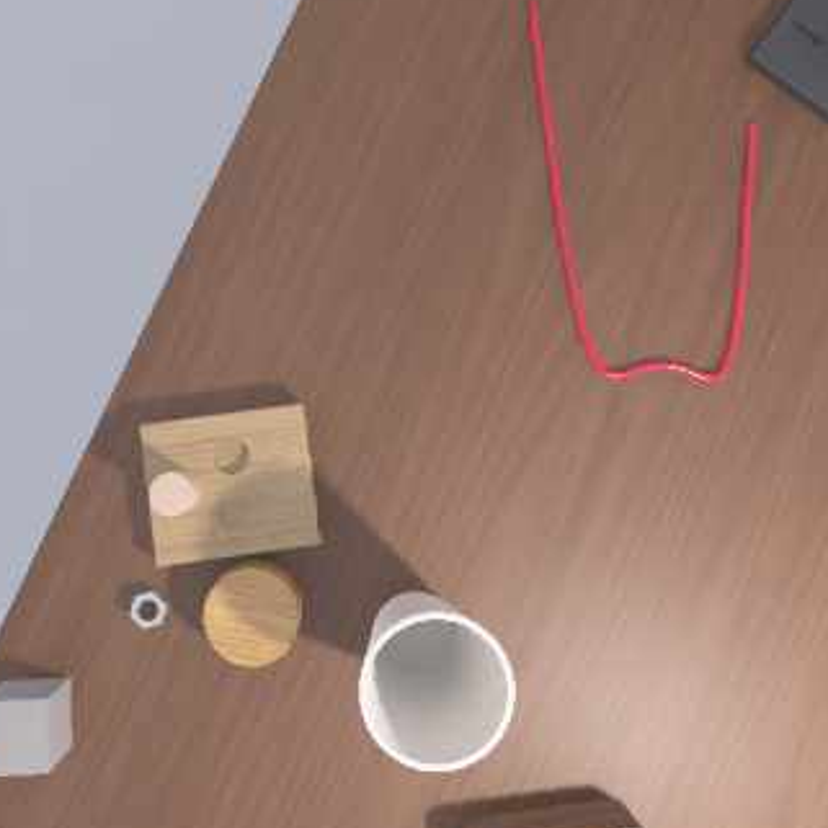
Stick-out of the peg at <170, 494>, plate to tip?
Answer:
1.0 inches.
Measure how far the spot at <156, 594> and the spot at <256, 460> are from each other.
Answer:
3.9 inches.
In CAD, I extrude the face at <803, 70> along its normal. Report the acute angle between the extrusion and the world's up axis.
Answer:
1 degree.
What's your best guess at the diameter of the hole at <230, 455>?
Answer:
0.9 inches.
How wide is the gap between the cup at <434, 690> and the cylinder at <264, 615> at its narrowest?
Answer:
1.6 inches.
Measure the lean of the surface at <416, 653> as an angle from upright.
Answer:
90 degrees.
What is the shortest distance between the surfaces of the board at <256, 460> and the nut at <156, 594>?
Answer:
0.6 inches.
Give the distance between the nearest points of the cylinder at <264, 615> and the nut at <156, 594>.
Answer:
1.0 inches.
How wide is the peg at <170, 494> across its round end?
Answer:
1.0 inches.
